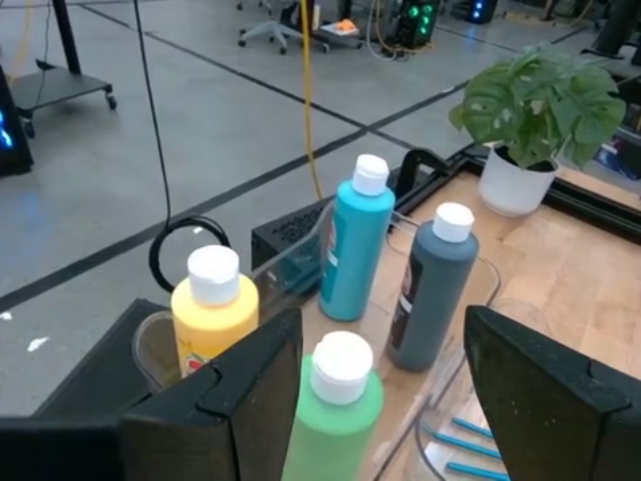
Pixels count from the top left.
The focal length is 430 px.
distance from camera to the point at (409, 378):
0.4m
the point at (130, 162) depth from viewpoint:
2.3m
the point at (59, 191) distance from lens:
2.0m
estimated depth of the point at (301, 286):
0.5m
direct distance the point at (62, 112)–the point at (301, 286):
2.7m
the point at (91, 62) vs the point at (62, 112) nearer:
The point at (62, 112)
